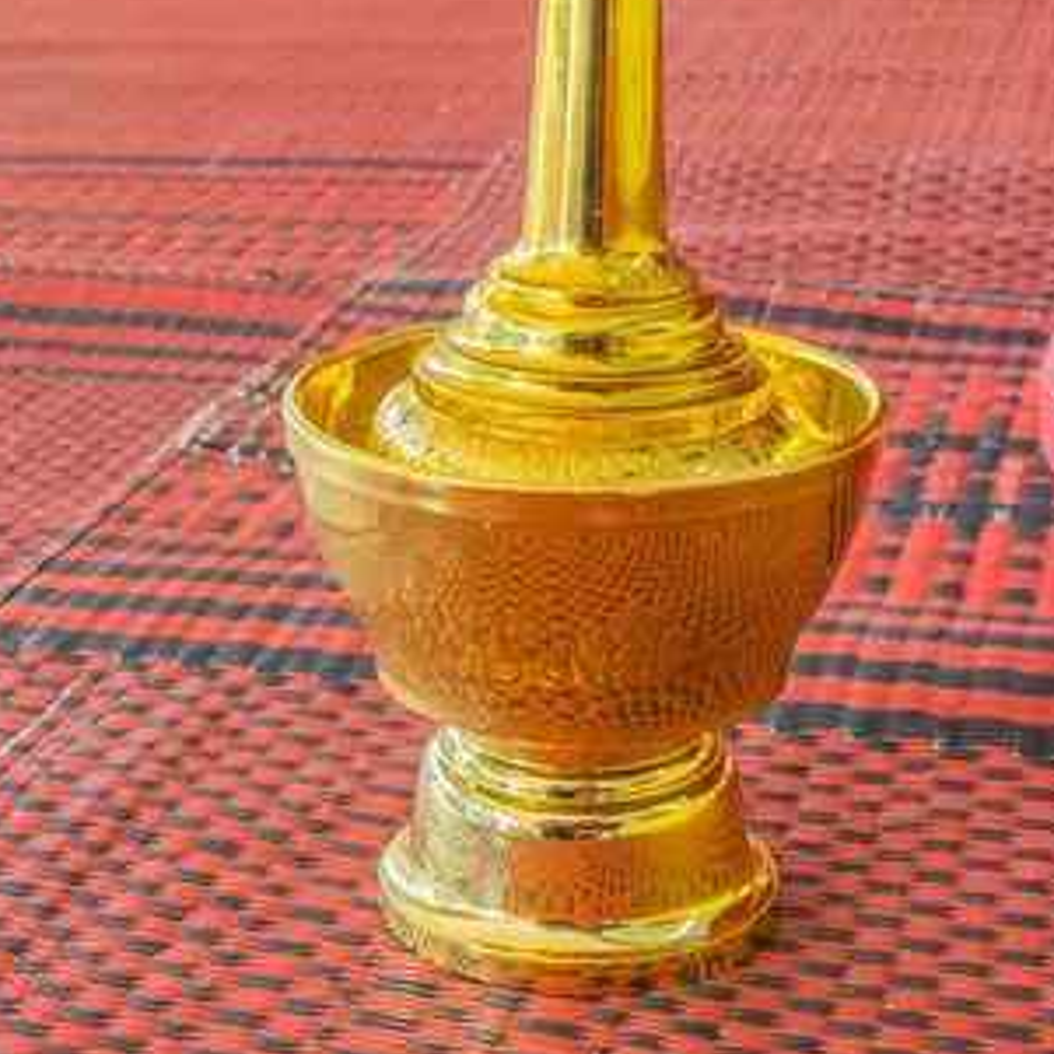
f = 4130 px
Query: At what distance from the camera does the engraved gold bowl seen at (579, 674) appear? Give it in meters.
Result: 0.669 m.
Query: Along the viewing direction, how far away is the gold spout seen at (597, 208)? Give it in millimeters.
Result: 679 mm.
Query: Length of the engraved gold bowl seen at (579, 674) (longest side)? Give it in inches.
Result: 4.4 in.
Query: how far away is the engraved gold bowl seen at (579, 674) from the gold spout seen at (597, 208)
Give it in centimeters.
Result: 7.7 cm.
